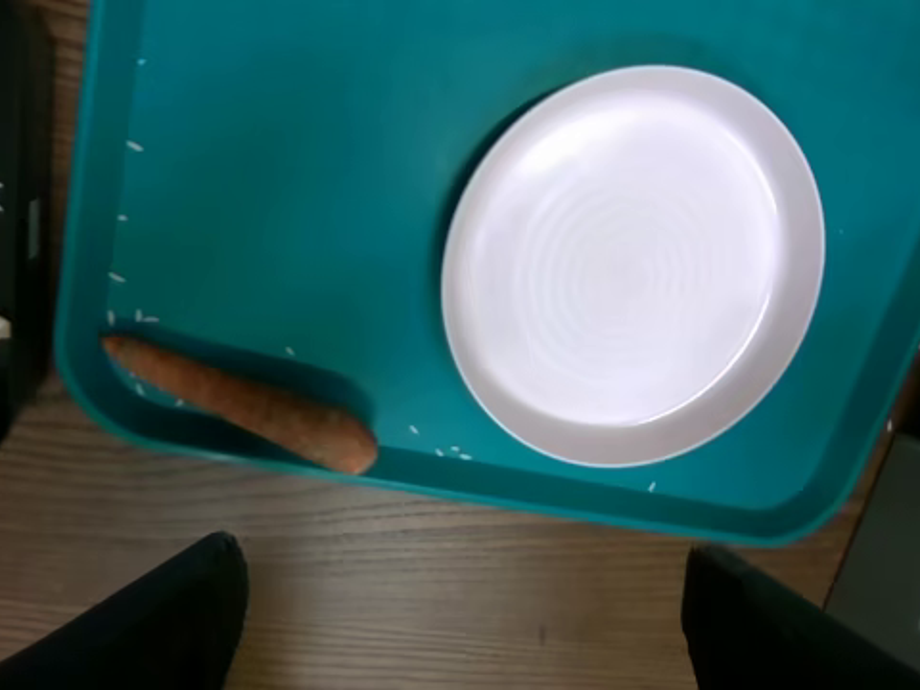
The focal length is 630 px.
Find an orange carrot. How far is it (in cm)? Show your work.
Pixel: (309, 428)
Opposite edges: (113, 359), (377, 454)
Apparent size = sqrt((377 - 113)^2 + (454 - 359)^2) = 281 px
True size ≈ 12.1 cm
Depth = focal length * true size / apparent size = 630 * 12.1 / 281 = 27.1 cm
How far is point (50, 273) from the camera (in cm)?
26.3
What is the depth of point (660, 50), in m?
0.279
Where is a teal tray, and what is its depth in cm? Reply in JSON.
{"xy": [315, 112], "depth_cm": 26.1}
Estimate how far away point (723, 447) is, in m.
0.345
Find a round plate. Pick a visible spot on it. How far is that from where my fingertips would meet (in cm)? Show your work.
Where the fingertips would meet: at (461, 567), depth ≈ 9.5 cm
Round plate: at (633, 255), depth ≈ 30.2 cm
Ahead = object depth - fingertip depth = 30.2 - 9.5 = 20.7 cm
Right of the fingertips ≈ 8.1 cm
Down from the fingertips ≈ -7.8 cm
Distance = sqrt(ahead^2 + right^2 + down^2) = sqrt(20.7^2 + 8.1^2 + (-7.8)^2) = 23.6 cm
